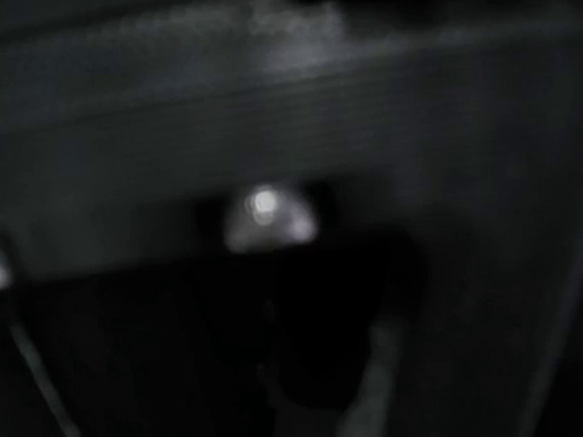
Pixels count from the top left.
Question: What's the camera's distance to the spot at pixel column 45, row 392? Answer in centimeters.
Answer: Close to 6.9 cm.

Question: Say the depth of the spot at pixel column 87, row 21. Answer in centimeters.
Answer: Approximately 4.8 cm.

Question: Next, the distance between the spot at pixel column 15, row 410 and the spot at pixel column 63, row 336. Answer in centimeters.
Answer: Roughly 1.0 cm.

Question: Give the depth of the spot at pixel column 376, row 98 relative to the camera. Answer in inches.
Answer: 1.9 in from the camera.

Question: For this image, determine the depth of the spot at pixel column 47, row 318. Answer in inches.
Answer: 2.8 in or so.

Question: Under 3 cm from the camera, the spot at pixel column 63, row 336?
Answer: no

